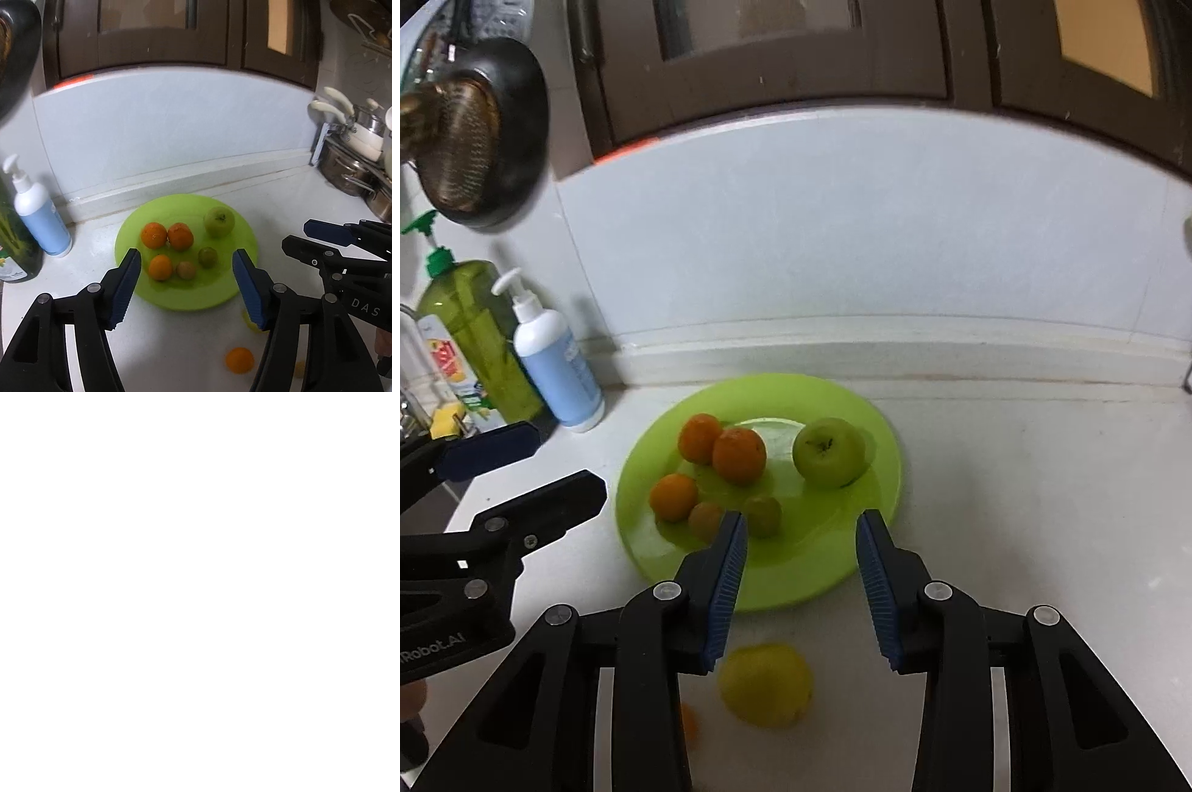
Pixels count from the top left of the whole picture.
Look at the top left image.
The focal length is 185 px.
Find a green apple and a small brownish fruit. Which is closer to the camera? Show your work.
Green apple: at (219, 221), depth ≈ 27.7 cm
Small brownish fruit: at (186, 270), depth ≈ 23.4 cm
Depths: 23.4 < 27.7
Closer to the camera: small brownish fruit
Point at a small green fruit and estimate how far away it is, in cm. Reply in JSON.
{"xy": [207, 256], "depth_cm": 25.3}
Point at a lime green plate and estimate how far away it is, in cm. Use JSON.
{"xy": [219, 301], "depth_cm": 20.9}
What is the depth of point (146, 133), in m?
0.294
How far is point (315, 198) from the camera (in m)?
0.402
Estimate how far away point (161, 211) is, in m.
0.335
